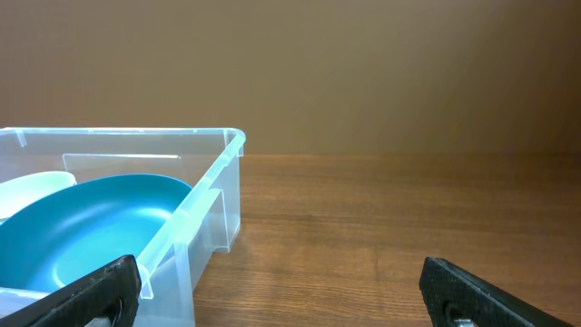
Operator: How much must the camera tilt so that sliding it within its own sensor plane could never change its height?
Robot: about 64°
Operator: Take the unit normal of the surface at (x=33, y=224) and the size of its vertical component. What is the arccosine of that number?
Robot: about 76°
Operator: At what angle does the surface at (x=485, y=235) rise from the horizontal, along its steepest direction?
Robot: about 0°
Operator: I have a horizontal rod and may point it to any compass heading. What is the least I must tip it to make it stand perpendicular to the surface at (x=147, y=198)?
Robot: about 38°
